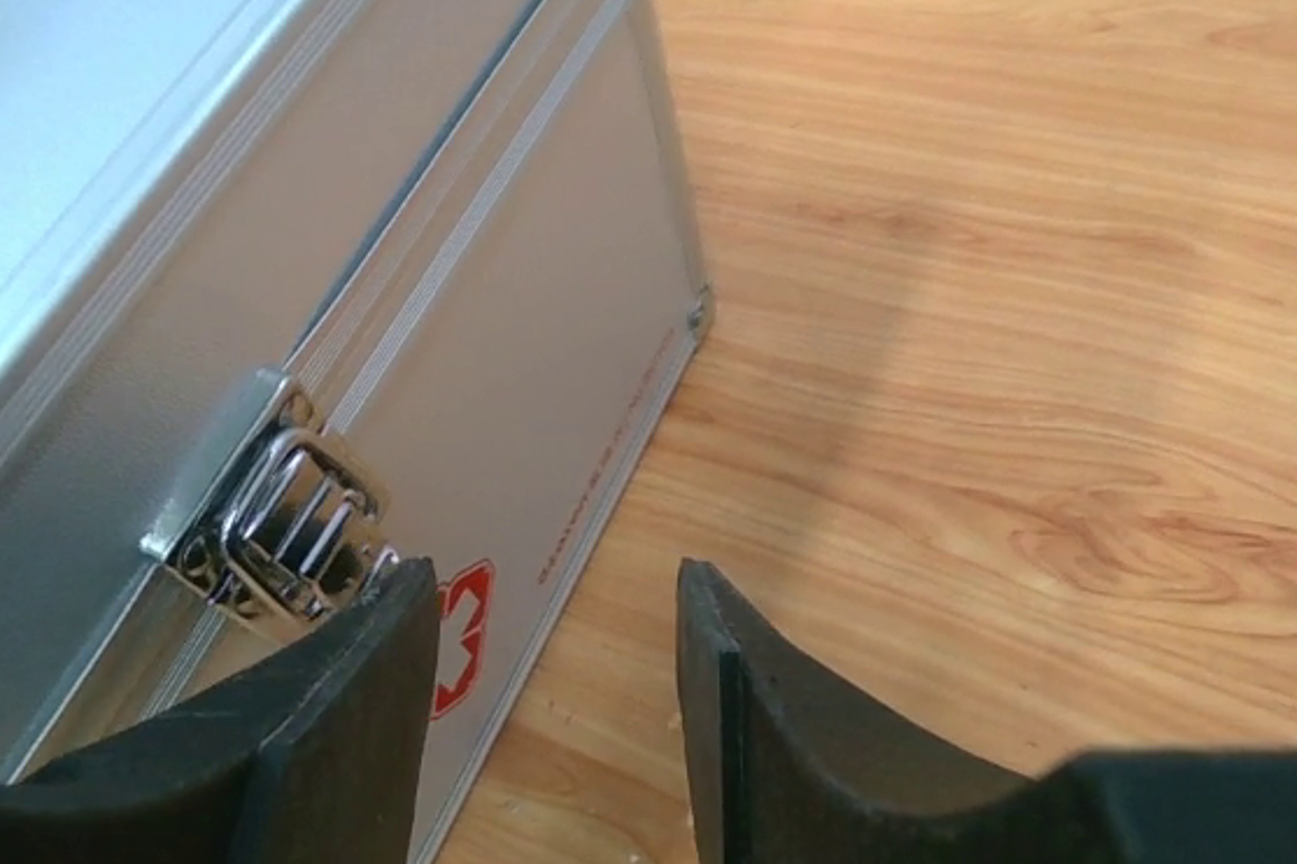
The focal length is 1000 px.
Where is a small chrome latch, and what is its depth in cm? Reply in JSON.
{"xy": [278, 553], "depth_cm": 13.8}
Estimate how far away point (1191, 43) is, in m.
0.292
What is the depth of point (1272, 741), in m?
0.199
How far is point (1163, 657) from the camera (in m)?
0.211
